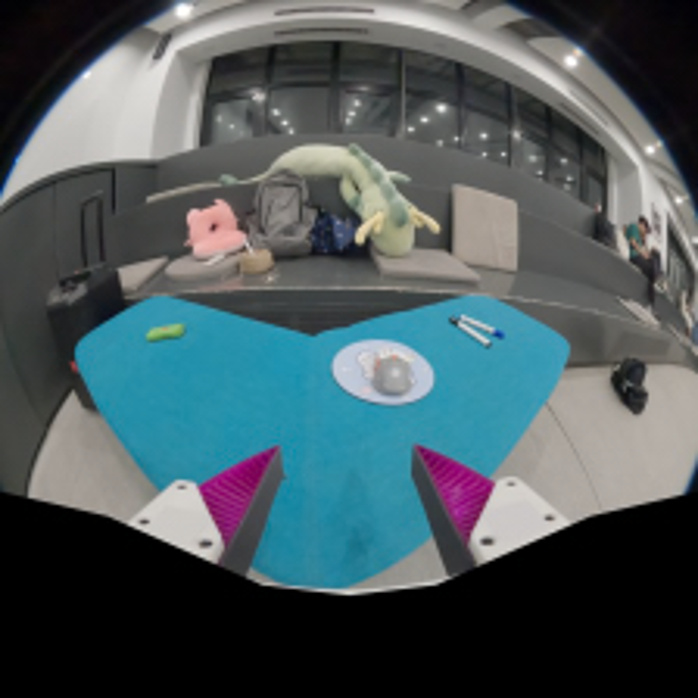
Looking at this photo, is the spot at pixel column 394, row 450 farther from the camera than the spot at pixel column 431, row 250?
No
The spot at pixel column 194, row 182 or the spot at pixel column 216, row 272: which one is farther away from the camera?
The spot at pixel column 194, row 182
Estimate the camera's range to the spot at pixel column 257, row 235.
116 centimeters
Could you estimate how much farther the spot at pixel column 540, row 200 is from the camera than the spot at pixel column 253, row 197?
49 centimeters
